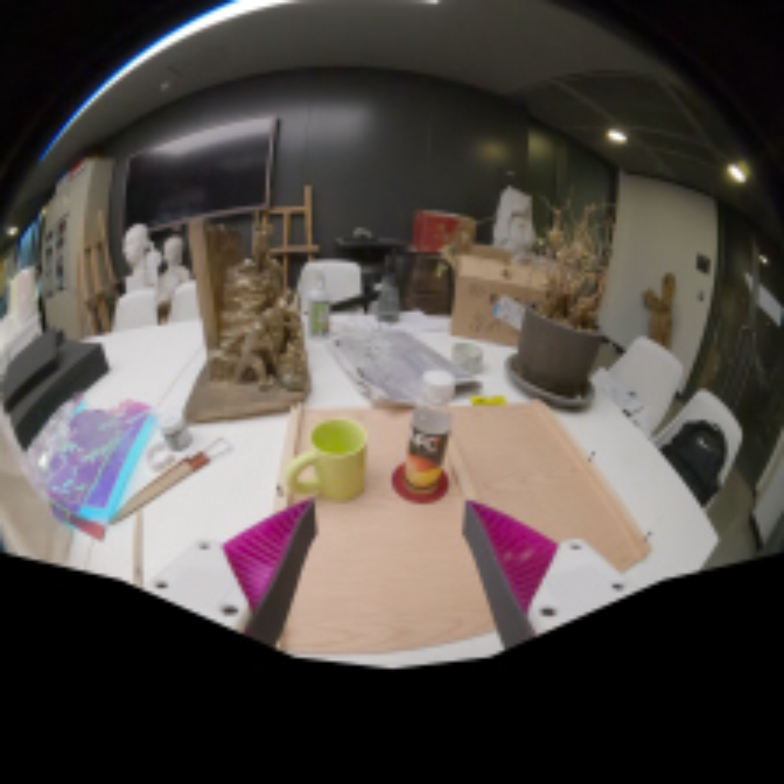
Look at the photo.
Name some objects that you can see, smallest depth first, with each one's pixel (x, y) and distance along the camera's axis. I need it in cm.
- wooden drawing board: [383, 572], 33.0 cm
- bottle with white cap: [432, 428], 38.9 cm
- wooden-handled tool: [187, 467], 42.0 cm
- green mug: [337, 453], 45.4 cm
- red round coaster: [400, 484], 45.6 cm
- brown sculpture: [257, 362], 57.6 cm
- brown plant pot: [558, 358], 64.4 cm
- bottle with white cap: [320, 295], 83.5 cm
- cardboard box: [481, 281], 90.6 cm
- white chair: [183, 306], 132.5 cm
- white chair: [341, 278], 173.3 cm
- cardboard box: [432, 232], 198.5 cm

